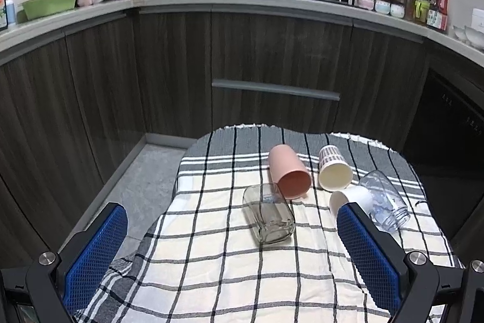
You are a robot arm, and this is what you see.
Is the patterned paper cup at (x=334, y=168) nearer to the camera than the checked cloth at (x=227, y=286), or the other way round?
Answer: the checked cloth
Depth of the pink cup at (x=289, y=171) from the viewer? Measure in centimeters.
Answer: 45.9 centimeters
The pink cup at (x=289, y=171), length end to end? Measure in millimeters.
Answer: 121 millimeters
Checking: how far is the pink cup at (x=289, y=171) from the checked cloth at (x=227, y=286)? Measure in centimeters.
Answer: 23.3 centimeters
